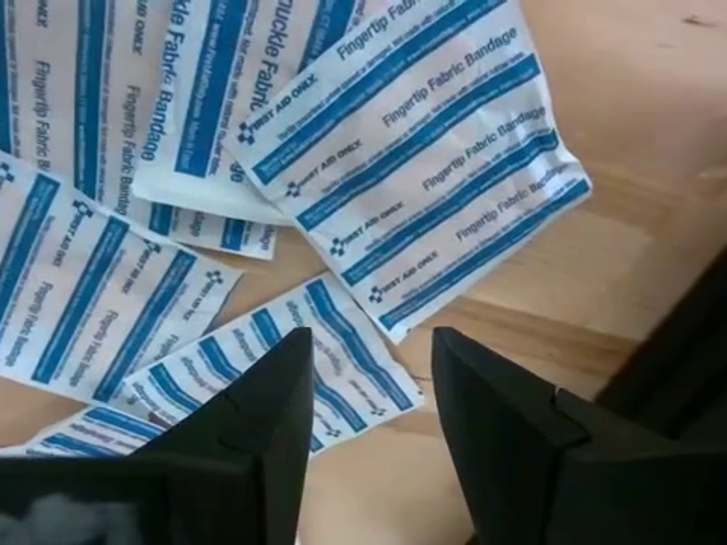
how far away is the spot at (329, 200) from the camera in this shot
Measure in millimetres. 112 millimetres
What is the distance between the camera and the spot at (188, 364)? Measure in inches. 5.2 inches
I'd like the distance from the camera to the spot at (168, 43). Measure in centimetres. 8.9 centimetres
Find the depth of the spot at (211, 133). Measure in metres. 0.100 metres
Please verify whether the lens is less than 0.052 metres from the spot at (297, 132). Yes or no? no
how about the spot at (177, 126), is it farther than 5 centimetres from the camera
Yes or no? yes
